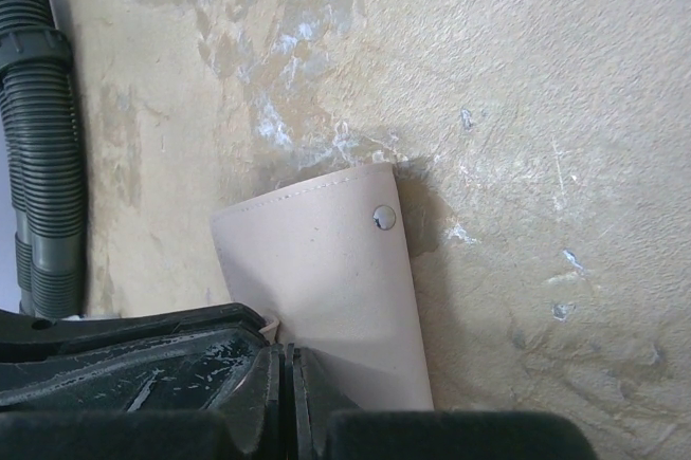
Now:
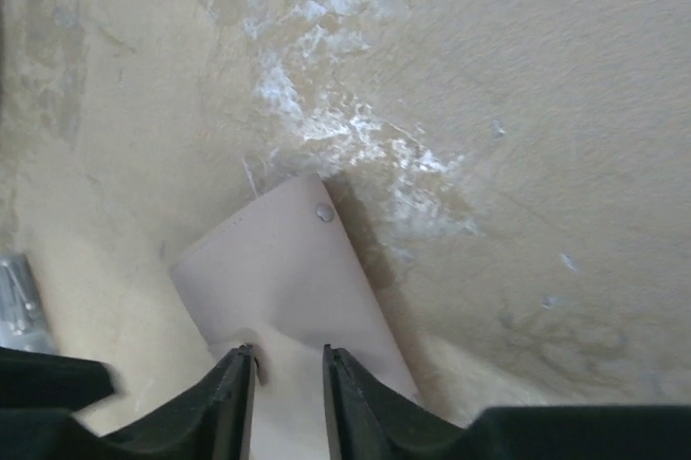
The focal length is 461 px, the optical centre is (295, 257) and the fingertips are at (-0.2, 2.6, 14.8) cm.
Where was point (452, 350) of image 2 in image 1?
[467, 380]
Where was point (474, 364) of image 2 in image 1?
[494, 396]
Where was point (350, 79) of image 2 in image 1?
[326, 101]
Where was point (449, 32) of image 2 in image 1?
[402, 29]
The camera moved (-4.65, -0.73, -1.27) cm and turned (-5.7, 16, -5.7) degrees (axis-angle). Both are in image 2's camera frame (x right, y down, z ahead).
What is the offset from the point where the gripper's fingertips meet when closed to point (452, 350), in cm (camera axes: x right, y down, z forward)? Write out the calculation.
Match in image 1: (467, 380)
Lens distortion: small
With the camera's turn undone = (467, 380) rotated by (5.7, -16, 5.7) degrees = (319, 335)
Parallax in x = 319 - 452 = -133 px
Pixels from centre = 319 - 295 = 24 px
Depth = (focal length * move right - pixels from centre * move ahead) / parallax = (461 * (-4.65) - 24 * (-1.27)) / (-133) = (-2143.65 - (-30.48)) / (-133) = -2113.17 / (-133) = 15.9 cm
Right of the camera = (x - centre x) * depth / focal length = (452 - 295) * 15.9 / 461 = 5.4 cm
Down from the camera = (y - centre y) * depth / focal length = (350 - 257) * 15.9 / 461 = 3.2 cm
From the fingertips = (right, down, depth) - fingertips = (5.4, 3.2, 15.9) - (-0.2, 2.6, 14.8) = (5.6, 0.6, 1.1) cm
Would closing now pinch that exact spot? no
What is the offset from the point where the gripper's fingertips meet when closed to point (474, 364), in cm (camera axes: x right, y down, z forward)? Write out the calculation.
Match in image 1: (494, 396)
Lens distortion: small
With the camera's turn undone = (494, 396) rotated by (5.7, -16, 5.7) degrees = (341, 350)
Parallax in x = 341 - 474 = -133 px
Pixels from centre = 341 - 295 = 46 px
Depth = (focal length * move right - pixels from centre * move ahead) / parallax = (461 * (-4.65) - 46 * (-1.27)) / (-133) = (-2143.65 - (-58.42)) / (-133) = -2085.23 / (-133) = 15.7 cm
Right of the camera = (x - centre x) * depth / focal length = (474 - 295) * 15.7 / 461 = 6.1 cm
Down from the camera = (y - centre y) * depth / focal length = (364 - 257) * 15.7 / 461 = 3.6 cm
From the fingertips = (right, down, depth) - fingertips = (6.1, 3.6, 15.7) - (-0.2, 2.6, 14.8) = (6.3, 1.0, 0.9) cm
Would closing now pinch that exact spot? no
